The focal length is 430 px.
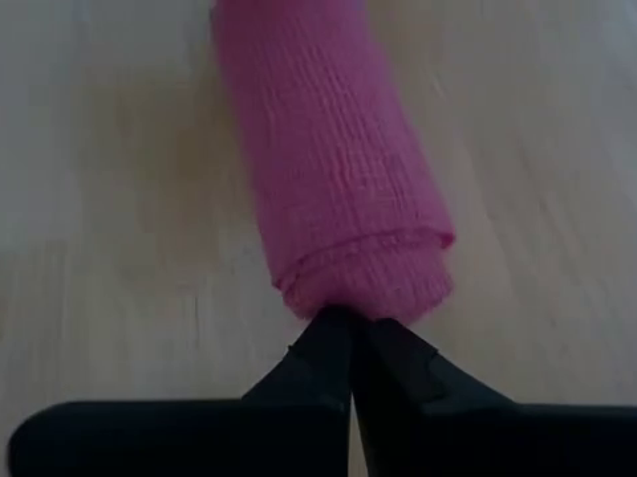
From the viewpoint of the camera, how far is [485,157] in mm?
143

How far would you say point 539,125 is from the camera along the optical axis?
145mm

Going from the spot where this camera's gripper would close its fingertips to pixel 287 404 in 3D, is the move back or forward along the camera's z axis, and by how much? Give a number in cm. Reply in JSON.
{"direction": "back", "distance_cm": 7.4}

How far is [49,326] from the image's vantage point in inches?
5.26

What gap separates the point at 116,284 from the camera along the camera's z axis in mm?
137

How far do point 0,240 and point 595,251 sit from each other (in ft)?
0.64

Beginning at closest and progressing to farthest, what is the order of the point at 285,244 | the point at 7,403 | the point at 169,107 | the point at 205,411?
the point at 205,411 < the point at 285,244 < the point at 7,403 < the point at 169,107

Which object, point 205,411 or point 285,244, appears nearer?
point 205,411

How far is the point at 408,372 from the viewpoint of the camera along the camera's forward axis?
0.07m

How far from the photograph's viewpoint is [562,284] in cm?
13.0

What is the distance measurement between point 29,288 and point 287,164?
0.10m

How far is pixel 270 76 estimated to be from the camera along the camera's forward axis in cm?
11.6

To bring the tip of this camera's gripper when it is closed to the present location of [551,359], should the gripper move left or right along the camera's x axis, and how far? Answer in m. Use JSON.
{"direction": "right", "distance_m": 0.059}

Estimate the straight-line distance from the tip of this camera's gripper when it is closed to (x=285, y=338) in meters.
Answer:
0.03

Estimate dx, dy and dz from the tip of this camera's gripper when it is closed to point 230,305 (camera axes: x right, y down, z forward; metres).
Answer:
(-0.035, 0.002, 0.024)

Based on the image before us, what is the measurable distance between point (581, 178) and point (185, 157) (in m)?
0.13

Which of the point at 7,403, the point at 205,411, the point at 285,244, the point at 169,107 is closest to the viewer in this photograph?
the point at 205,411

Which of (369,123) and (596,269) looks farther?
(596,269)

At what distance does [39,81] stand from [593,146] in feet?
0.66

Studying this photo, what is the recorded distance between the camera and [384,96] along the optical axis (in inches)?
4.58

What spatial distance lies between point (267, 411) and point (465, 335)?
0.344ft

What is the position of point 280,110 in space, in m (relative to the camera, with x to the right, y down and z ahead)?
(-0.010, -0.034, 0.113)

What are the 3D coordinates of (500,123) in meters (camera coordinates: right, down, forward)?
(0.062, -0.039, 0.146)

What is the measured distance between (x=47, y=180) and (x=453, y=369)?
0.15 m

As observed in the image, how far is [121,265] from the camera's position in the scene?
0.14m

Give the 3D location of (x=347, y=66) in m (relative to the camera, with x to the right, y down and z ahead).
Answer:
(0.008, -0.046, 0.115)

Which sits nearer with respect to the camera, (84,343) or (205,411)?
(205,411)
